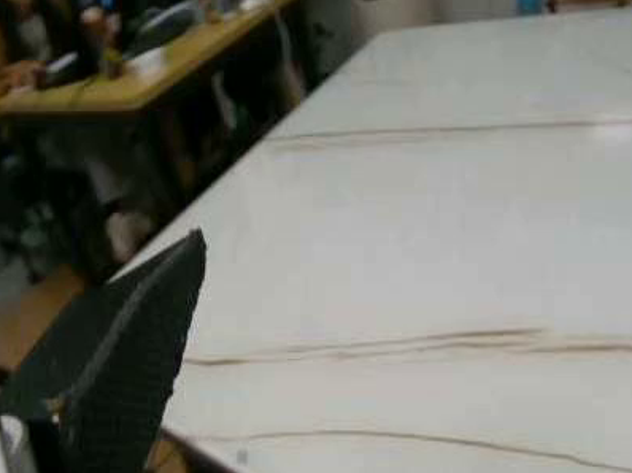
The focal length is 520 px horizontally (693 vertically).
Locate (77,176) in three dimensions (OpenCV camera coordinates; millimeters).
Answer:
(-1031, -194, 2357)

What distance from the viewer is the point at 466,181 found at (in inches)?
23.42

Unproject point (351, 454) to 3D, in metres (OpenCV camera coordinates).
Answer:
(0.028, 0.125, 0.391)

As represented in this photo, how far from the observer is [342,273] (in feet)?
1.809

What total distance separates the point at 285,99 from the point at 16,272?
1.611 m

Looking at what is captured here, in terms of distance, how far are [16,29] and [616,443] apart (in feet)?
8.066

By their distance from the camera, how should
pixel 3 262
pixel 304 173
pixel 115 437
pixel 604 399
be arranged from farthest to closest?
pixel 3 262 → pixel 304 173 → pixel 604 399 → pixel 115 437

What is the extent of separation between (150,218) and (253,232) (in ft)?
6.282

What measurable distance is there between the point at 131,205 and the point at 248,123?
59.8cm

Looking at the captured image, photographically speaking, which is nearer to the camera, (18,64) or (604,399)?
(604,399)

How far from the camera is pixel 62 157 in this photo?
229.1 cm

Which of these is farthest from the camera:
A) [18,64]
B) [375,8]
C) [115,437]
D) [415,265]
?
[375,8]

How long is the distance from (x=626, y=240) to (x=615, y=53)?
351 mm

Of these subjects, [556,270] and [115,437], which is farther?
[556,270]

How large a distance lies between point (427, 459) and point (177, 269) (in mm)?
301

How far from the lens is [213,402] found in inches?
19.06

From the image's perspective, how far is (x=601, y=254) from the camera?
438 mm

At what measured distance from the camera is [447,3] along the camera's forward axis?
276.0 cm

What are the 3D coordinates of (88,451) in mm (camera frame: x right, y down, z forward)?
(-33, 23, 78)

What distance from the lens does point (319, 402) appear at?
438 mm

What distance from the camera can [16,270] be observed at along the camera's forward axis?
2.918 meters

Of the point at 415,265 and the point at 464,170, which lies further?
the point at 464,170

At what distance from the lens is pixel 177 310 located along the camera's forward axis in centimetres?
10.8
